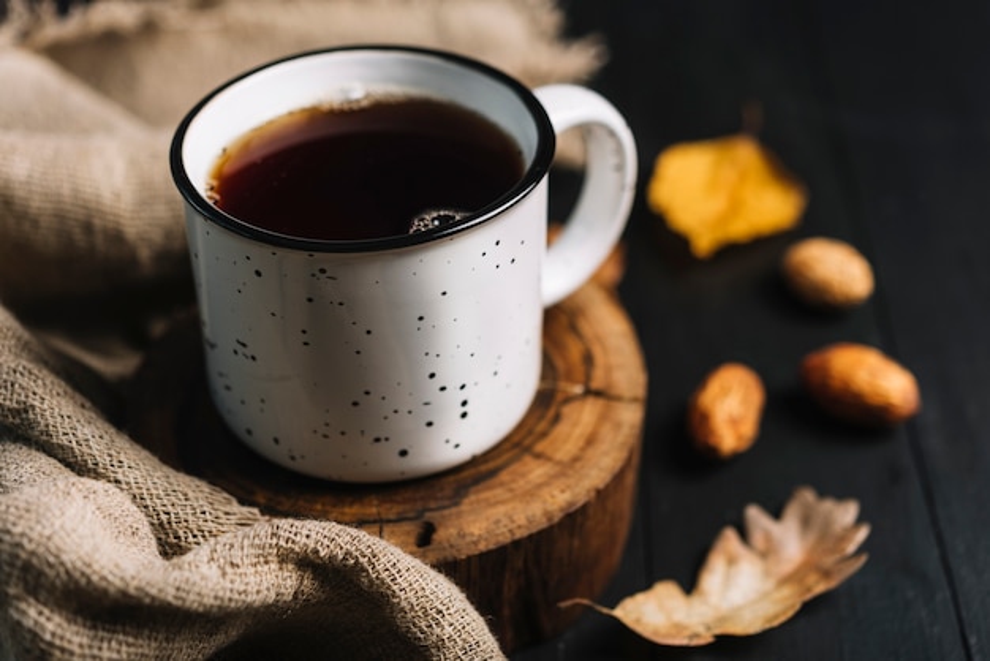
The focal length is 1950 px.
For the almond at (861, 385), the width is 2.2cm.
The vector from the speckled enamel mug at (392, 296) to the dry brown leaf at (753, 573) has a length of 13.3cm.
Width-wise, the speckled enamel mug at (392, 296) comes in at 11.3cm.
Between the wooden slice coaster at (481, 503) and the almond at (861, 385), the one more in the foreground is the wooden slice coaster.
